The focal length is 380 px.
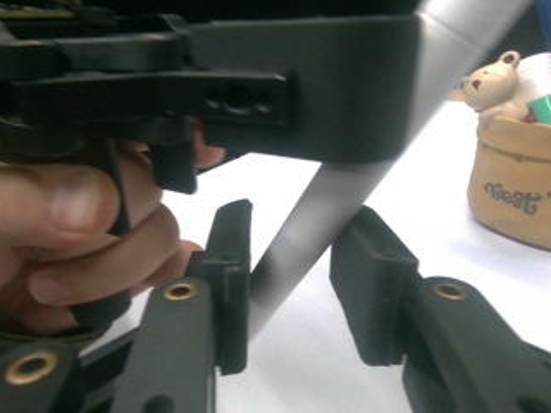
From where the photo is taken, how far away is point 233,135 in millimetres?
61

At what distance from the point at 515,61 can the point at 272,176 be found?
9.91 inches

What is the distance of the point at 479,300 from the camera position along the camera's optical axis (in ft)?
0.268

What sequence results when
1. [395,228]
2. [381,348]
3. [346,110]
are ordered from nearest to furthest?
1. [346,110]
2. [381,348]
3. [395,228]

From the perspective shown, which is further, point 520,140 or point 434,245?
point 434,245

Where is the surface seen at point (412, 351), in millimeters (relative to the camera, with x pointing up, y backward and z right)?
(-34, -89, 32)

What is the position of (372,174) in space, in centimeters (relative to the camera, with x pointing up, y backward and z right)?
(0.7, -8.6, 2.2)

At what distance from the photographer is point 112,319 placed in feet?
0.435

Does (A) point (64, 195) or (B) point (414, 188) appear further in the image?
(B) point (414, 188)

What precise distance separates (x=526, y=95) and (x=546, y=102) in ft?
0.035

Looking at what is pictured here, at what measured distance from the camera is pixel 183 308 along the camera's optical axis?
0.242ft

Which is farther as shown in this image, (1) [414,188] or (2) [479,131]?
(1) [414,188]

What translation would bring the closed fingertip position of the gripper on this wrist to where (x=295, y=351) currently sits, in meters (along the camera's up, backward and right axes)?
(-0.072, -0.090, 0.009)

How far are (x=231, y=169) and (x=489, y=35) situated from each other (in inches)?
16.40

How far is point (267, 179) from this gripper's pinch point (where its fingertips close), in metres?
0.304

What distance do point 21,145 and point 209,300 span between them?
45 millimetres

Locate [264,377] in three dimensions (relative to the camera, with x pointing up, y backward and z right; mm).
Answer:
(-88, -192, -6)

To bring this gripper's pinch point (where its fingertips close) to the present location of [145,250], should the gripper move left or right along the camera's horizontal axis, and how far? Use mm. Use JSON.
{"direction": "left", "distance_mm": 41}

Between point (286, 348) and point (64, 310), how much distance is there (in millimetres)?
121

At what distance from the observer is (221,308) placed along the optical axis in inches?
3.44

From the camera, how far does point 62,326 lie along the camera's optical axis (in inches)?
4.92

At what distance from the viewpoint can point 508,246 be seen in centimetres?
23.5

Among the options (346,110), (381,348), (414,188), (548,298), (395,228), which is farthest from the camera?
(414,188)

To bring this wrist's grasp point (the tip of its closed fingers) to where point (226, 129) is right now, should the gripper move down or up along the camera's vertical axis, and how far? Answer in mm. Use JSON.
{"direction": "up", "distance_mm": 19}

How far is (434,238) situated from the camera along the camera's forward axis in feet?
0.851

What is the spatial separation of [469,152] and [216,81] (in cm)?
35.6

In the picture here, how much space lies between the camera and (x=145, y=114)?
0.194ft
